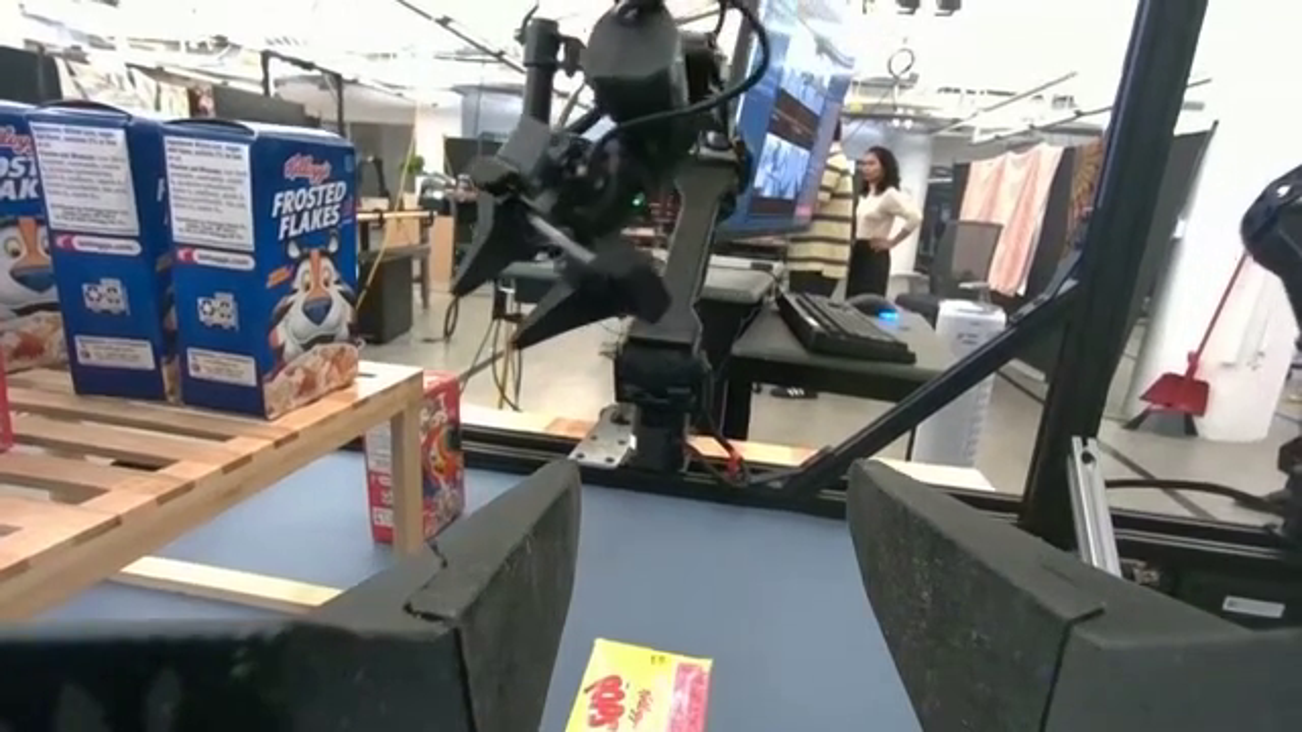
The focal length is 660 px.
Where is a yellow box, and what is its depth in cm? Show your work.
Location: (643, 690)
Edges: (583, 685), (706, 698)
Apparent size = √((706 - 583)² + (698 - 685)²) = 124 px
Real size ≈ 4.0 cm
Distance from the camera = focal length · real size / apparent size = 660 · 4.0 / 124 = 21.3 cm
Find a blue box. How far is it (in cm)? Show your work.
Location: (259, 175)
Edges: (258, 125), (264, 416)
Apparent size = √((264 - 258)² + (416 - 125)²) = 291 px
Real size ≈ 12.1 cm
Distance from the camera = focal length · real size / apparent size = 660 · 12.1 / 291 = 27.4 cm
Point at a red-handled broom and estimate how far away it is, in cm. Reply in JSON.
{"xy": [1176, 393], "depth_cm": 357.9}
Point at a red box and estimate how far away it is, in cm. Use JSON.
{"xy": [440, 409], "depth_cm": 51.9}
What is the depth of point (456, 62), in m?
4.46
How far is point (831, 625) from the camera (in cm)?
45.5
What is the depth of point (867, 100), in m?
4.31
